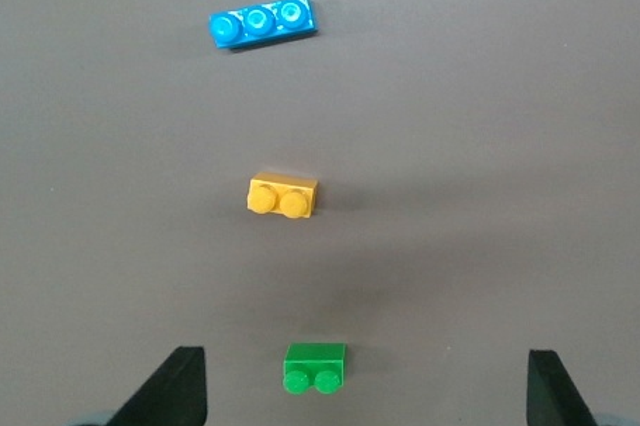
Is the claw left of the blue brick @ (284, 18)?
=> No
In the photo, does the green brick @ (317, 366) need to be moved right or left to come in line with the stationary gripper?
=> right
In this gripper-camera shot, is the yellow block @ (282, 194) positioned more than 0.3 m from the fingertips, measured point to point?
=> Yes
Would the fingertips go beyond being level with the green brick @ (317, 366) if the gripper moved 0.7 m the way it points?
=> Yes
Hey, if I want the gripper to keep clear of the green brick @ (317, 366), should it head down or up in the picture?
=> up
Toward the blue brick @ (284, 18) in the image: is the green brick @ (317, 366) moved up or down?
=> up
